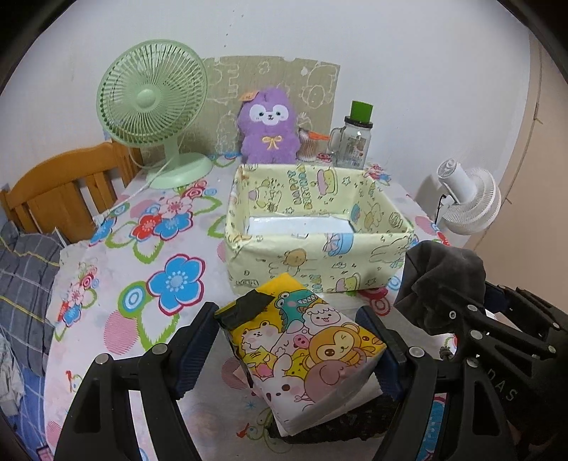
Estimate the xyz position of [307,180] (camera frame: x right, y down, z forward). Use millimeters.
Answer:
(30, -98, 307)

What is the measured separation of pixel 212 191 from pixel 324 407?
0.420 meters

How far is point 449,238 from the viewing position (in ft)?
3.457

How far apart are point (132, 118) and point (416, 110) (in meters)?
0.786

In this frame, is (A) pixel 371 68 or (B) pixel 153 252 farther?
(A) pixel 371 68

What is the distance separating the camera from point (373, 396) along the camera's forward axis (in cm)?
13.1

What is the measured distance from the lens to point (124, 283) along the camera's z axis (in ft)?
0.795

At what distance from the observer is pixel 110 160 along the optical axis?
44.2cm

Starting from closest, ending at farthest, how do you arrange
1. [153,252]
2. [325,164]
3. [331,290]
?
1. [331,290]
2. [153,252]
3. [325,164]

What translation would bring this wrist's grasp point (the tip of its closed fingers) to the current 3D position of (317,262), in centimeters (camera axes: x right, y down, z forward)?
(2.9, -2.1, 7.3)

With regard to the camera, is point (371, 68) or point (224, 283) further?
point (371, 68)

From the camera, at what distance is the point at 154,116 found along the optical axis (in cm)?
27.5

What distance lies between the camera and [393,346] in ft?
0.246

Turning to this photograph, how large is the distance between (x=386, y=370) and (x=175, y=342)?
0.283 ft

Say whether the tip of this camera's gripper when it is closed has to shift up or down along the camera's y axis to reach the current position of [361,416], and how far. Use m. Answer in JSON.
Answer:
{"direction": "down", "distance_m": 0.097}

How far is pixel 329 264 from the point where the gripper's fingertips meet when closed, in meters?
0.091

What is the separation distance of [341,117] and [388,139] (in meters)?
0.188

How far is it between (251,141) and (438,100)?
2.207ft

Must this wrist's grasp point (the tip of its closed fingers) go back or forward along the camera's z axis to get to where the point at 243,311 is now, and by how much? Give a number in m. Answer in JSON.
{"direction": "back", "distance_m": 0.028}

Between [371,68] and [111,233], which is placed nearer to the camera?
[111,233]

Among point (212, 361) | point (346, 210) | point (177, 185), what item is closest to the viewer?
point (212, 361)

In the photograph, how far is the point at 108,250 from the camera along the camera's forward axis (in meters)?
0.279

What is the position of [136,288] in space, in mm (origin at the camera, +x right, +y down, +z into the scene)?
(-202, 55, 240)

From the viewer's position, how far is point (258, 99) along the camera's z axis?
0.433 m

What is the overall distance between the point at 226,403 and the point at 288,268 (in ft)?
0.485

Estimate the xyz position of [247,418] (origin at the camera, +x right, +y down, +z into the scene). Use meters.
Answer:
(-0.036, 0.158, 0.155)

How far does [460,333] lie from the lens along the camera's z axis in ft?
0.267
